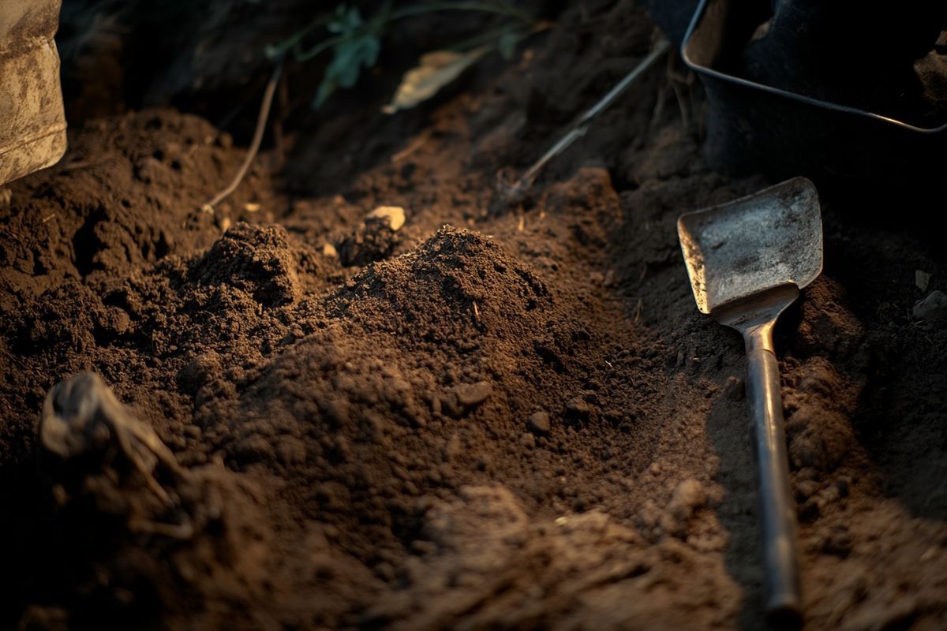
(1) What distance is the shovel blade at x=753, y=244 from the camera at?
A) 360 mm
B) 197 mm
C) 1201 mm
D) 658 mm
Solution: D
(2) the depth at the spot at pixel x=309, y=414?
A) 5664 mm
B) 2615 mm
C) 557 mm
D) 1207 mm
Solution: C
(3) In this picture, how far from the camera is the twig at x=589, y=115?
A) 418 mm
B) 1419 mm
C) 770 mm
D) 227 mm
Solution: C
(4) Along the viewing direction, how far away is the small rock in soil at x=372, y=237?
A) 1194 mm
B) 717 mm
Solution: B
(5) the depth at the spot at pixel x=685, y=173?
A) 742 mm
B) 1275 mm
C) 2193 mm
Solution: A
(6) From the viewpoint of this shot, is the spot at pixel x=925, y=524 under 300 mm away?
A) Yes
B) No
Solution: B
